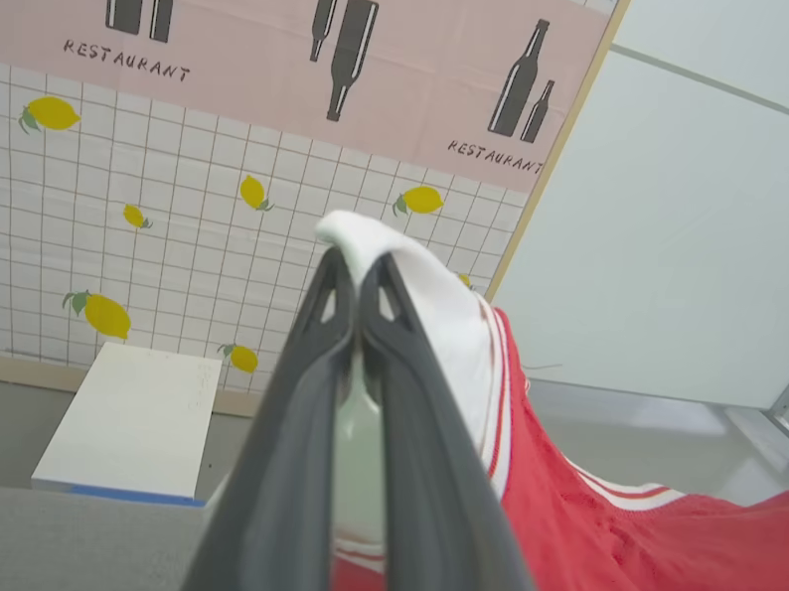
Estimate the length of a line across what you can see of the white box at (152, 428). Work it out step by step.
Real size ≈ 22.6 cm
Endpoints: (65, 413), (205, 437)
Size in the image = √((205 − 65)² + (437 − 413)²) = 142 px
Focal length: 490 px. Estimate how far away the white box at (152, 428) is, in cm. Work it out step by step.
Depth = focal length × real size ÷ size in the image = 490 × 22.6 ÷ 142 = 78.0 cm
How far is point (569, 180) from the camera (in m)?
1.06
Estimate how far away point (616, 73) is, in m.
0.97
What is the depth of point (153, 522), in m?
0.44
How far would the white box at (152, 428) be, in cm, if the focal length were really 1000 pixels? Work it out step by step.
Depth = focal length × real size ÷ size in the image = 1000 × 22.6 ÷ 142 = 159.2 cm
